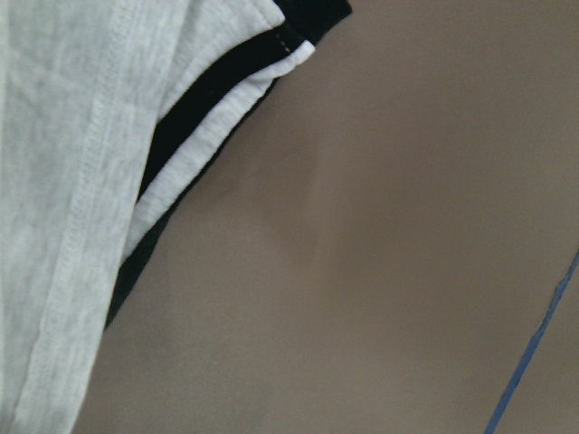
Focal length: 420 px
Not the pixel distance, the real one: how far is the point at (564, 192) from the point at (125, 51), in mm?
252 mm
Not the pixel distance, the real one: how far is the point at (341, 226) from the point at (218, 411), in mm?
114 mm
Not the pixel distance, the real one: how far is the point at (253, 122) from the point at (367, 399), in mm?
181 mm
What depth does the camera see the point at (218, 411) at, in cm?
21.3 cm
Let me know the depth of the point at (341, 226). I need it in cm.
20.2 cm
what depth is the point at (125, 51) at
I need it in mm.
143 mm
